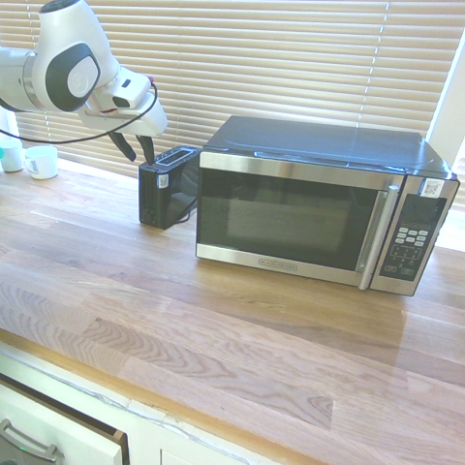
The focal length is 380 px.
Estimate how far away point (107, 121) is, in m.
0.76
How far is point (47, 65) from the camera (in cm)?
54.7
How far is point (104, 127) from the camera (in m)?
0.78
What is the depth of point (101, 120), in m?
0.77
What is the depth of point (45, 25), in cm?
56.3
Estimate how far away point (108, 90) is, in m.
0.66
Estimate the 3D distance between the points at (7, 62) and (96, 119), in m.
0.21
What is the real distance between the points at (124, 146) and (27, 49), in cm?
28.4
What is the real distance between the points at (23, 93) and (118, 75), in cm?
16.5
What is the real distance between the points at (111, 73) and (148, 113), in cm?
9.0
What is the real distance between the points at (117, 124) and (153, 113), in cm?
10.0
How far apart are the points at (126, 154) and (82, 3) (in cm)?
32.0
